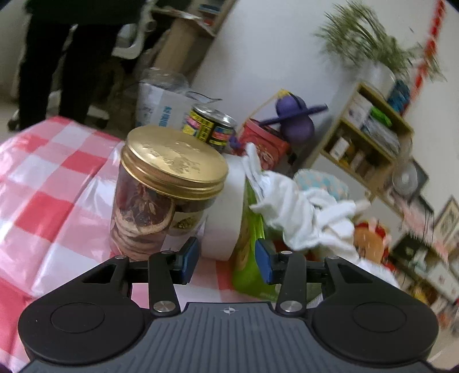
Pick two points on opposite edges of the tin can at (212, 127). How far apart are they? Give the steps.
Actual size: about 4.9 cm
Edges: (189, 114), (230, 137)
Size in pixels = sqrt((230 - 189)^2 + (137 - 114)^2) = 47 px
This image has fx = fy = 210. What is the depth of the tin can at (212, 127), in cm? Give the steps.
Depth = focal length * actual size / size in pixels = 210 * 4.9 / 47 = 21.9 cm
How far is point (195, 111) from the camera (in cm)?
20.8
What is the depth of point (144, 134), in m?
0.149
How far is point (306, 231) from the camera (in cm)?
19.7
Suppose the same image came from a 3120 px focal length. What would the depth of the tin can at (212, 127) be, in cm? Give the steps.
Depth = focal length * actual size / size in pixels = 3120 * 4.9 / 47 = 325.3 cm
